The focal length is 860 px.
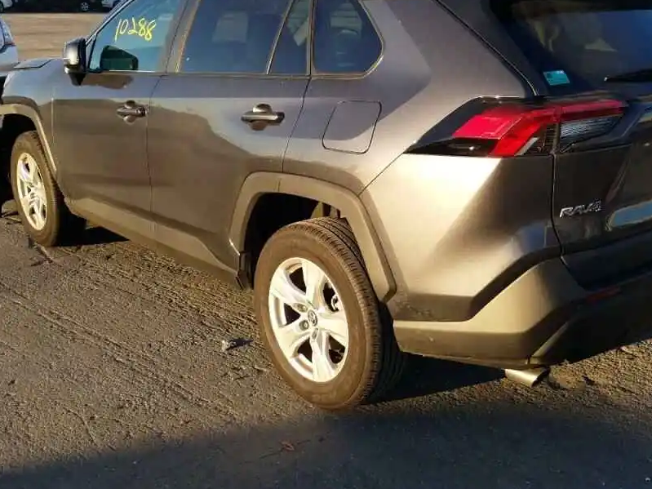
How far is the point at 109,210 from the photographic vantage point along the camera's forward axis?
498 centimetres

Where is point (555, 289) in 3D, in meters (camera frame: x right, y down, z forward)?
(0.79, 0.15, 2.94)

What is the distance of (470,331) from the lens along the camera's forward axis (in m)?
3.07

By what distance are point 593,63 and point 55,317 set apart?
10.2 ft

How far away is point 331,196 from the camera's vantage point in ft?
11.0

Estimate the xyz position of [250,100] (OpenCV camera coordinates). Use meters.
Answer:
(-0.33, -0.63, 3.79)

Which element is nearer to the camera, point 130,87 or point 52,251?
point 130,87

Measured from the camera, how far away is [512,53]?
298 centimetres

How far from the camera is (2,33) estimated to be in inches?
473

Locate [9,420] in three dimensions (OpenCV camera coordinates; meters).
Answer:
(-1.33, 0.74, 3.68)

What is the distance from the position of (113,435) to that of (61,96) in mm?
2470

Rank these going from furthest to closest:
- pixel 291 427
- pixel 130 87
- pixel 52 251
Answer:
pixel 52 251 > pixel 130 87 > pixel 291 427

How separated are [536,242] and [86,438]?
1.95 meters

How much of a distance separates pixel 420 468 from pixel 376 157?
1167 mm

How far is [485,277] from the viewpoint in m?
2.96

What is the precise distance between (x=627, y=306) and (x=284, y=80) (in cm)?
169

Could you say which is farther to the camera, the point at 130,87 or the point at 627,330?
the point at 130,87

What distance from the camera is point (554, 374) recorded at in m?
3.91

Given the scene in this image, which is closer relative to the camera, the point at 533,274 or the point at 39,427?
the point at 533,274

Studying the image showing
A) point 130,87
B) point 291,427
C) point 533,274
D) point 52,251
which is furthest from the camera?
point 52,251

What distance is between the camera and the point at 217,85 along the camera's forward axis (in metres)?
4.03

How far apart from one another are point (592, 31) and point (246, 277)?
1.86m

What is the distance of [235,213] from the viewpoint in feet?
12.8
